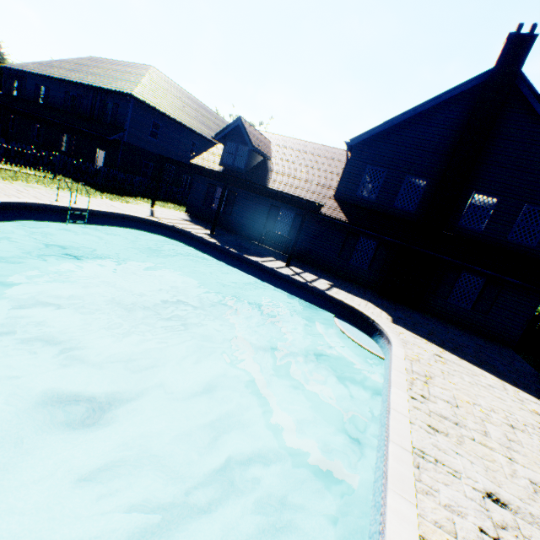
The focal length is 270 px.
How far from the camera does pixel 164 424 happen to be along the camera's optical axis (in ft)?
19.0

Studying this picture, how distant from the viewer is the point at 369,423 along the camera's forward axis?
6.02 m

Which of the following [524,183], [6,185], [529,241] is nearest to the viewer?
[6,185]

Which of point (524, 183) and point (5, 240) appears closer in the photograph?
point (5, 240)

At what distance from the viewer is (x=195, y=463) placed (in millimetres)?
5211

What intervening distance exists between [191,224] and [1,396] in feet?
38.3

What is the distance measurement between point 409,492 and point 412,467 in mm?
423

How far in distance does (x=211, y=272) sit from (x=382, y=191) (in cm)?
974

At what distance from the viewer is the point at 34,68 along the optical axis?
2675 centimetres

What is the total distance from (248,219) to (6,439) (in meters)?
14.7

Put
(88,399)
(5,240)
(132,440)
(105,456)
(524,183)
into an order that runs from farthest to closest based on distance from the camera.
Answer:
(524,183), (5,240), (88,399), (132,440), (105,456)

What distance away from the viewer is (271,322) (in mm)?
10773

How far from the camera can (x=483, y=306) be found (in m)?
12.6

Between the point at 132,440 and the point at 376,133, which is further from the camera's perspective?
the point at 376,133

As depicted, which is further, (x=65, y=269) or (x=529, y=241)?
(x=529, y=241)

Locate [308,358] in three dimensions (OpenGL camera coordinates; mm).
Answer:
(1184, -2720, -8328)

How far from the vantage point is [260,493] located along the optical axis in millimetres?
5082

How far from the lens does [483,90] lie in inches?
457

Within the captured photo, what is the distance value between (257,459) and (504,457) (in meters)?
4.37

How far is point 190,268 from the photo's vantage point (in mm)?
13492

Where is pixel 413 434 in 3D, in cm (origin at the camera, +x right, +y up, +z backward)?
(220, -253, -414)

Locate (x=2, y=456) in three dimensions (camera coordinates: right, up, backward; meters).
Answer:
(-4.28, -2.98, -4.32)

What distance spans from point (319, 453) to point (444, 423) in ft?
9.14
